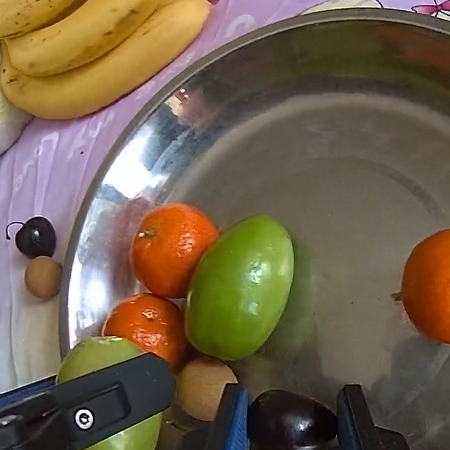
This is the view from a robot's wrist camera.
the green fruit seen at <240, 283>, width about 3.7 cm
how long is the thing, the green fruit seen at <240, 283> about 5.6 cm
So how far away from us is the steel bowl seen at <372, 130> in this picture? about 17.4 cm
